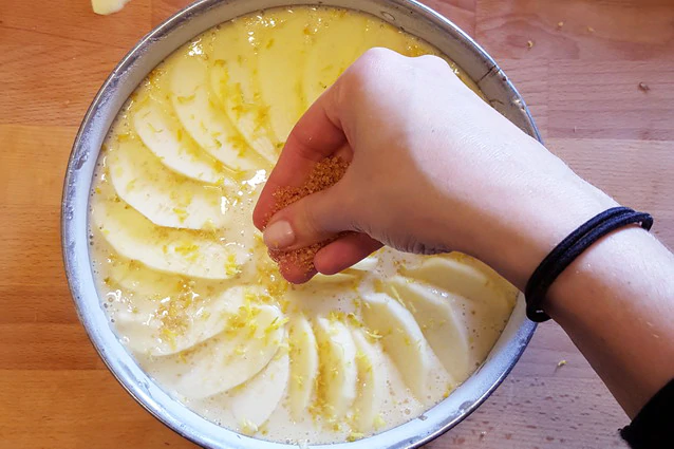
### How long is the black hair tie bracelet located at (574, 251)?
5.6 cm

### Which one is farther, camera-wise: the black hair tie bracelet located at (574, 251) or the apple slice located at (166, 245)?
The apple slice

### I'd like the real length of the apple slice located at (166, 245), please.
8.3 cm

